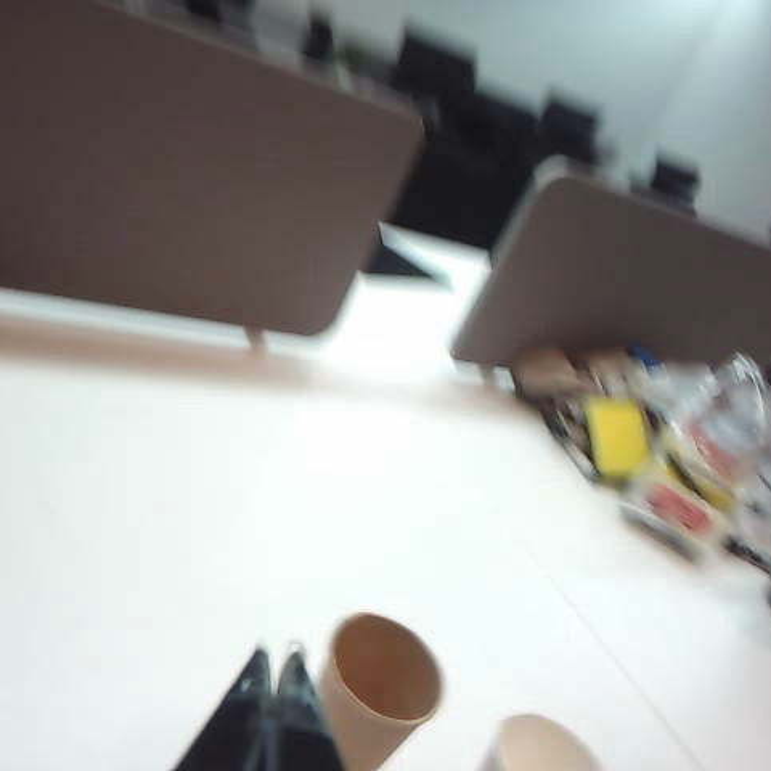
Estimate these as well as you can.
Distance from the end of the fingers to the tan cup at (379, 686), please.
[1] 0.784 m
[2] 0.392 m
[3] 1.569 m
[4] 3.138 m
2

